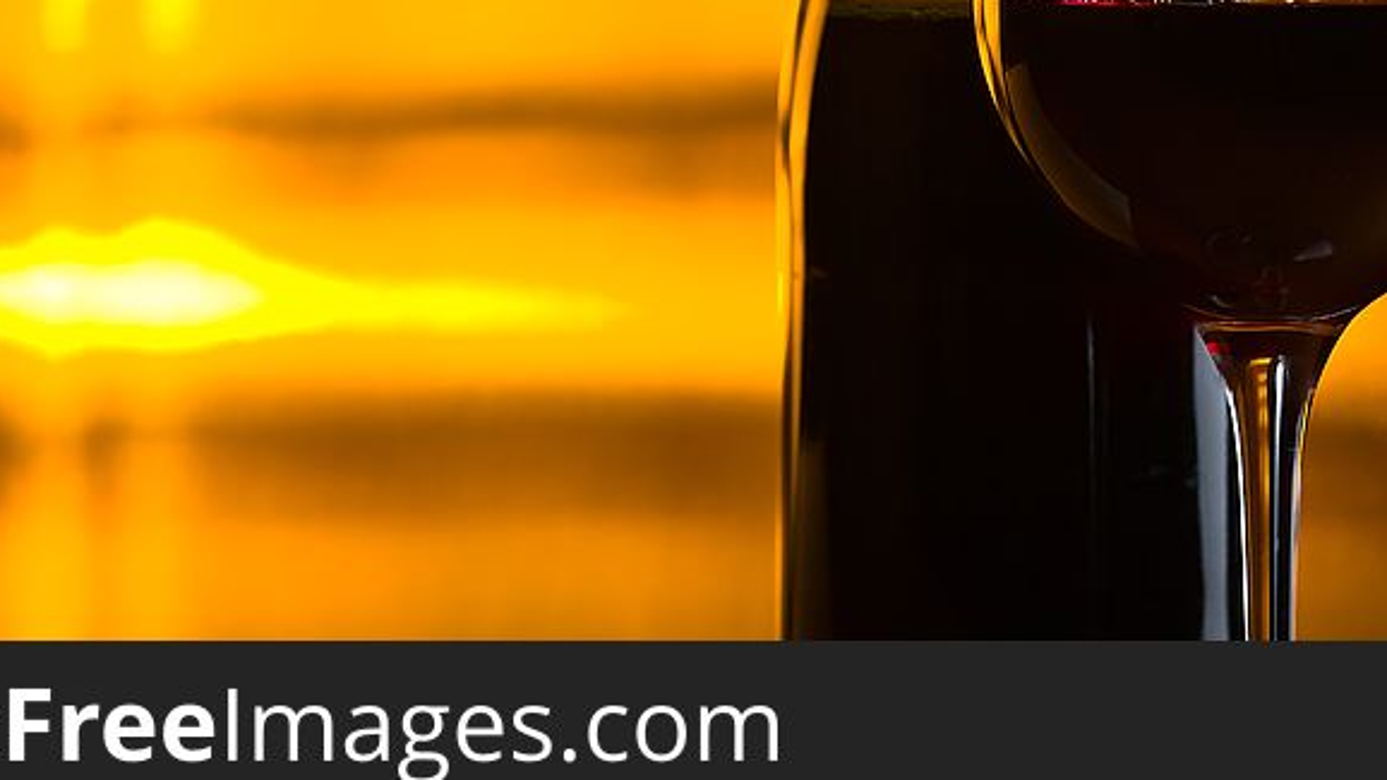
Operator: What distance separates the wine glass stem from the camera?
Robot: Estimated at 59.8cm.
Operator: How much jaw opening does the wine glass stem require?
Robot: Somewhere near 0.8cm.
